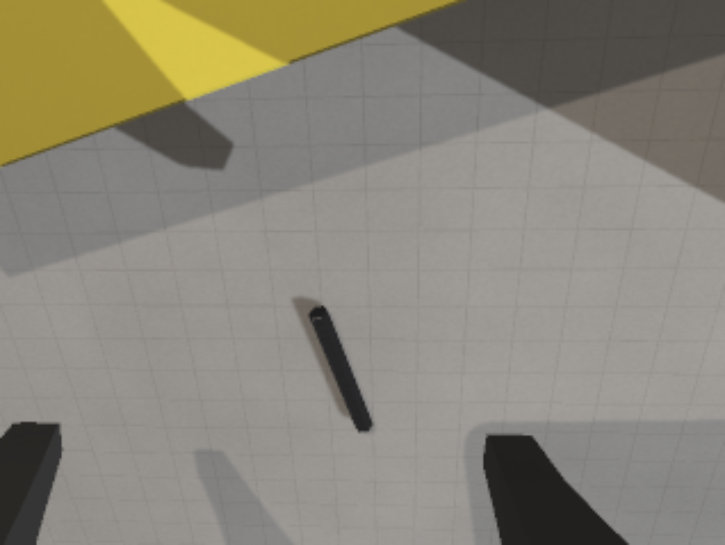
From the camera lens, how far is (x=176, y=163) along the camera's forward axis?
14.7 centimetres

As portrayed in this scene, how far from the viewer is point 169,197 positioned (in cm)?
15.1

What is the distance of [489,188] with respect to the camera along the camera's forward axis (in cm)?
14.9

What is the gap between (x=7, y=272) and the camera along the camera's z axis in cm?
16.3

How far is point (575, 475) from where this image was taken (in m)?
0.19

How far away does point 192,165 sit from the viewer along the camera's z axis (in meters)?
0.15

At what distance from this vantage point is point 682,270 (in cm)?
15.8

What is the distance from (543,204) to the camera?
151 millimetres

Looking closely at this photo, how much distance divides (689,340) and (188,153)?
8.9 cm

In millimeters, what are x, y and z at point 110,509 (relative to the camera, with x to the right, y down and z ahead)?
(-54, 51, 207)

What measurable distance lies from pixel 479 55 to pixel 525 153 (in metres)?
0.02

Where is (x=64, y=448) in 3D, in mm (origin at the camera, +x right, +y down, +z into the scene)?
(-60, 35, 194)

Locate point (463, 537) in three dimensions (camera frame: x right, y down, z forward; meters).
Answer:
(0.021, 0.056, 0.209)

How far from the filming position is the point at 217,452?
19.3cm
